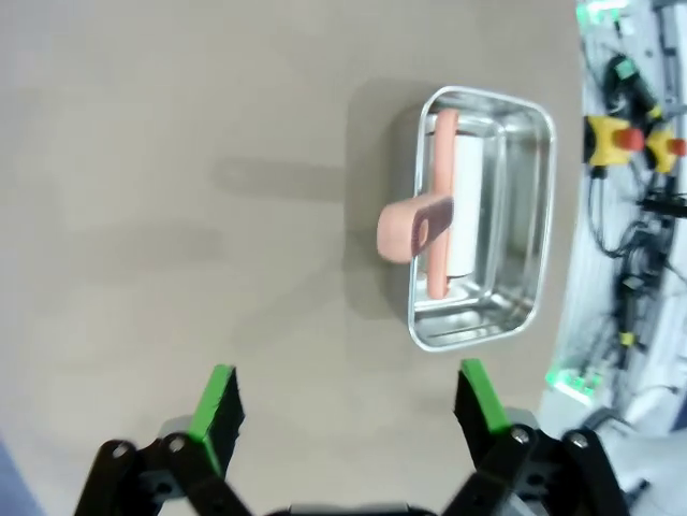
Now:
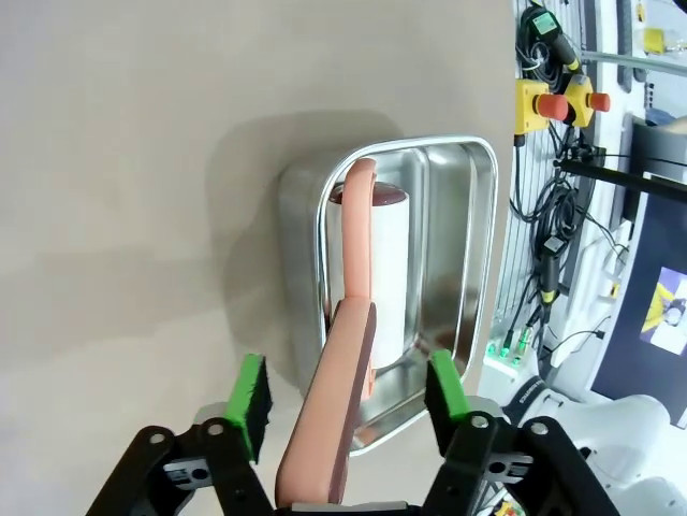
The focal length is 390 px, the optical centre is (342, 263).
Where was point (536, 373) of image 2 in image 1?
[607, 405]
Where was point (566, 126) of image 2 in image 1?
[651, 172]
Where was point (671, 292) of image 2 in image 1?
out of view
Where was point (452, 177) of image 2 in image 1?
[523, 146]
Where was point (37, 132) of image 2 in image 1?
[242, 55]
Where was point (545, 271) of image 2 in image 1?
[624, 309]
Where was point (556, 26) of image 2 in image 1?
[634, 71]
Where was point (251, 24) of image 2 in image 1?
[385, 21]
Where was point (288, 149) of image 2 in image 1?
[404, 106]
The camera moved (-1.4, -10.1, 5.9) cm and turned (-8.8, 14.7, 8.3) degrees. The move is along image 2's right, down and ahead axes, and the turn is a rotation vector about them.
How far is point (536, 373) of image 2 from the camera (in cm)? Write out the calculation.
Same point in image 1: (607, 405)
Lens distortion: too large to triangulate
Depth by eye ≈ 64.1 cm
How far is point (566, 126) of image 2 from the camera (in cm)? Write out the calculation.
Same point in image 1: (651, 172)
Lens distortion: too large to triangulate
Depth by eye ≈ 66.2 cm
